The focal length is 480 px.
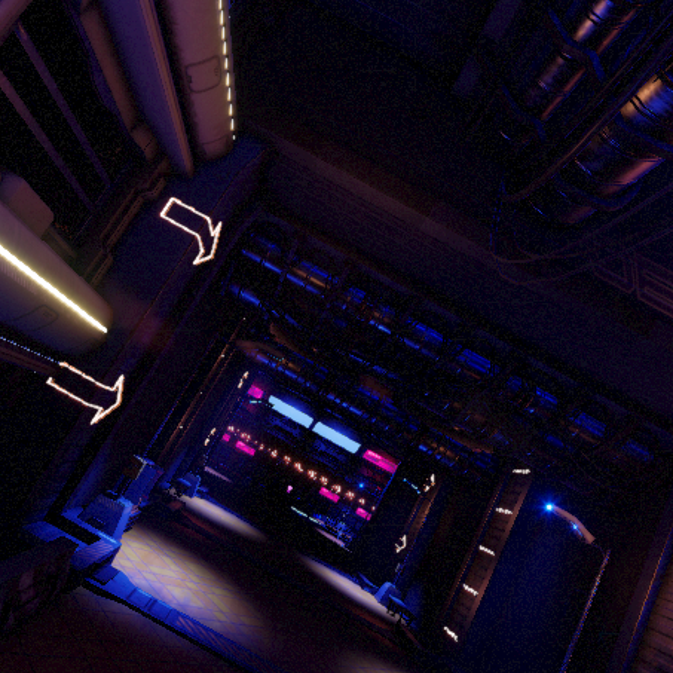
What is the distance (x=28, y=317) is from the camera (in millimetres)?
6284

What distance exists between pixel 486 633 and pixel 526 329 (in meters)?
11.7

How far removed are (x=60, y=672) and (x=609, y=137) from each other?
11104 mm

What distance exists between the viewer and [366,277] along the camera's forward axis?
13176mm

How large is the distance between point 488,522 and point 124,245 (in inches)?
692

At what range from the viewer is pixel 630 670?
10675mm

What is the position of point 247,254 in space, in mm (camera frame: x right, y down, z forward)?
(-2576, -2277, 13501)

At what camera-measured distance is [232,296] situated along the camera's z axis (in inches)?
575

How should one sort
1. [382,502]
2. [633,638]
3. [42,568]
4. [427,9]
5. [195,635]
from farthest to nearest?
[382,502] > [633,638] > [427,9] > [195,635] > [42,568]

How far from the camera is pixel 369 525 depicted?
36801 millimetres

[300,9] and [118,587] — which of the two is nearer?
[118,587]

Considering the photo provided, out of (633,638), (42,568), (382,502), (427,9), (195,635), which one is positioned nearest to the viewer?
(42,568)

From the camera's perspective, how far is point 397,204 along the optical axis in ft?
32.4

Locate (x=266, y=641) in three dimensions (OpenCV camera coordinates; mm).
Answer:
(-1631, 7020, 10396)

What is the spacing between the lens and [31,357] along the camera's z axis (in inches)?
287

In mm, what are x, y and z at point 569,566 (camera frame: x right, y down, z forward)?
(7307, 7313, 15074)

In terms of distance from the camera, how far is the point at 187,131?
8.86m

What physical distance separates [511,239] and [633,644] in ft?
31.3

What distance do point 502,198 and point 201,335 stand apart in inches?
390

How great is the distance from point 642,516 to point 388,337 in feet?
28.7

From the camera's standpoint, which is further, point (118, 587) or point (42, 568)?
point (118, 587)

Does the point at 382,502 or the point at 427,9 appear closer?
the point at 427,9

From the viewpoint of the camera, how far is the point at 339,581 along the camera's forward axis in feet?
74.9
